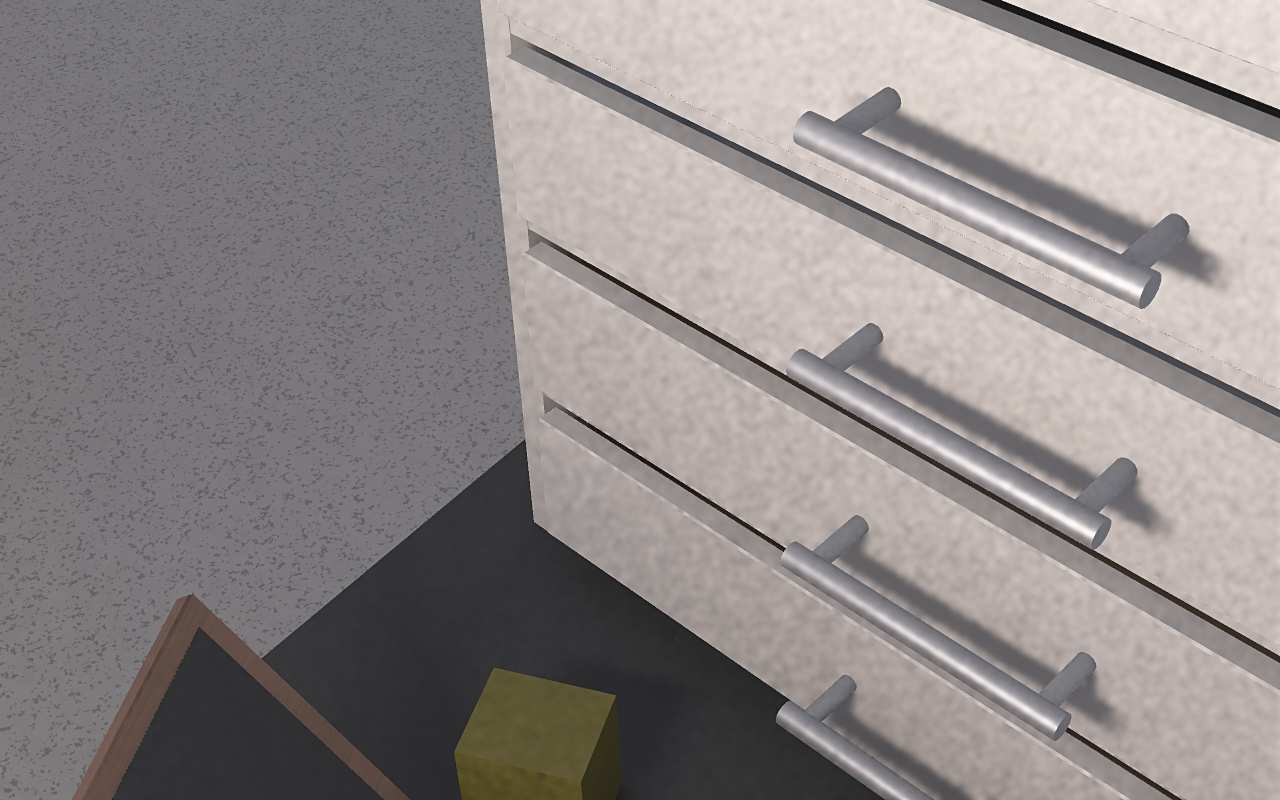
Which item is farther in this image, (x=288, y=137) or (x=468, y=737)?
(x=288, y=137)

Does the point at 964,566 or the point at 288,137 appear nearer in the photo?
the point at 964,566

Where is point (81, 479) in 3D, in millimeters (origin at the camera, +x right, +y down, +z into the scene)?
(-683, 97, 2199)

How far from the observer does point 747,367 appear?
0.70 metres

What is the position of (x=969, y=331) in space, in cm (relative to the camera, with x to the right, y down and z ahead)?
(10.8, -2.2, 58.9)

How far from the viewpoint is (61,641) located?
2.01 meters

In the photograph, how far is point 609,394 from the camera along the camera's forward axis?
767mm

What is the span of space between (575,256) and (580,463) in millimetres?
98

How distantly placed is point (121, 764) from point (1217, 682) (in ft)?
1.18

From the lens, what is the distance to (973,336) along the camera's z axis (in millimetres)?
588

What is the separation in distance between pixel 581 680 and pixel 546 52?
0.942ft

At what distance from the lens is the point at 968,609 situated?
666mm

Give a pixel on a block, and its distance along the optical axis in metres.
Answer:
[539,742], 0.726 metres

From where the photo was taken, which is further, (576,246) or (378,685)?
(378,685)

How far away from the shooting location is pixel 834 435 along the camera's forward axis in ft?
2.20

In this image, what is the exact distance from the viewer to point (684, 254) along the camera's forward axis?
26.66 inches

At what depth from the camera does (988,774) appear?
2.336 feet

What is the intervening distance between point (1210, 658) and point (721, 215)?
0.743 ft
